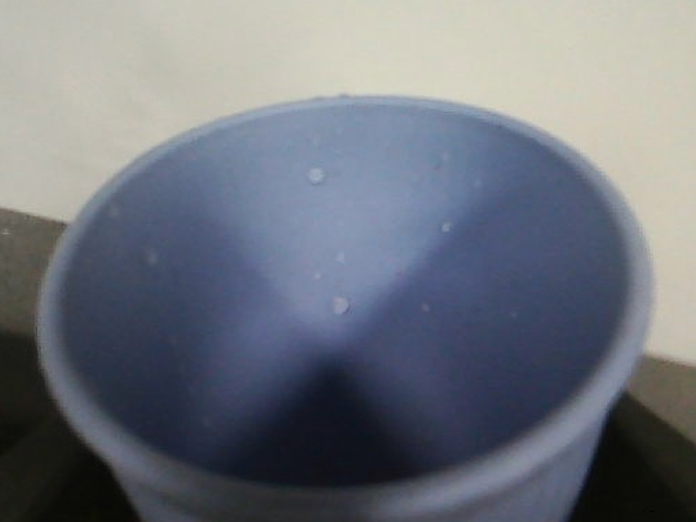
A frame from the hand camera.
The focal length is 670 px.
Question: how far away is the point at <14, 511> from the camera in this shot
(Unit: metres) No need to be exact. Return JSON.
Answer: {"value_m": 0.08}

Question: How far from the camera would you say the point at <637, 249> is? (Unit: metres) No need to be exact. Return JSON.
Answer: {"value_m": 0.24}

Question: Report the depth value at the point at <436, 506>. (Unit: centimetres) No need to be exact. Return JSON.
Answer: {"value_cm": 7}

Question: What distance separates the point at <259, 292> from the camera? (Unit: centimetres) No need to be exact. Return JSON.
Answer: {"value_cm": 15}

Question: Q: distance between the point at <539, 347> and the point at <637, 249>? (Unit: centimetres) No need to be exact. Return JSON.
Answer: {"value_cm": 14}

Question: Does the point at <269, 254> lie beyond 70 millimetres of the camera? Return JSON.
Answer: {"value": true}

